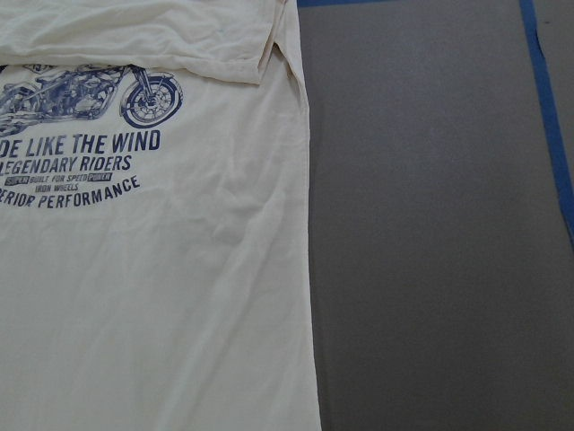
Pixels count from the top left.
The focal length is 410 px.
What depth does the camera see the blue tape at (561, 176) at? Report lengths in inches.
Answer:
10.5
